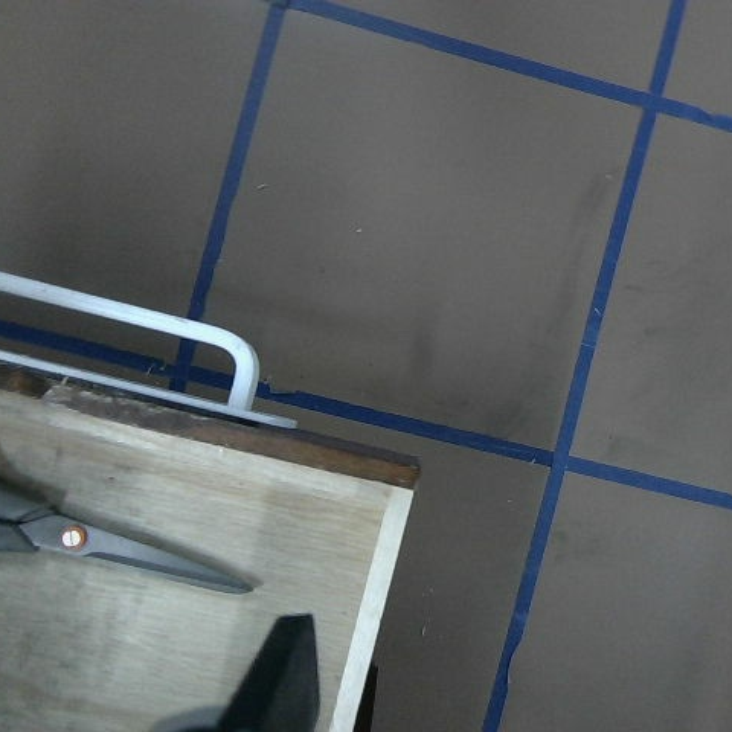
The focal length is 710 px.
(1) State the distance between the gripper fingertips and the scissors. Give it in centimetres. Roughly is fine. Digits only.
Solution: 26
